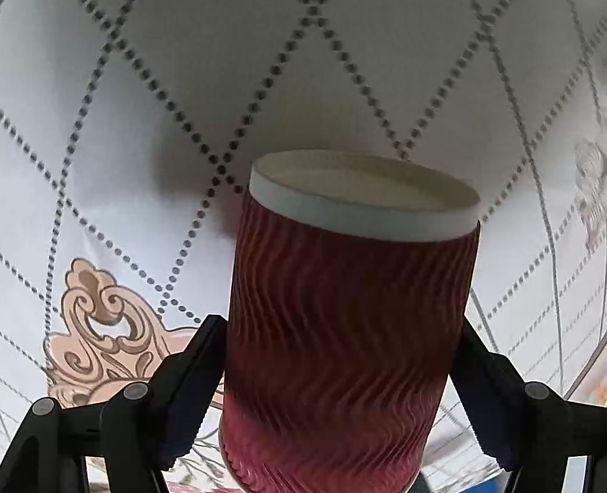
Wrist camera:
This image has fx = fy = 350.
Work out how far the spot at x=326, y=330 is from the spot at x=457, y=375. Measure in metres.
0.049 m.

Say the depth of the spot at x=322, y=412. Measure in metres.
0.081 m.

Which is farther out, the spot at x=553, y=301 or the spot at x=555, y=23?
The spot at x=553, y=301.

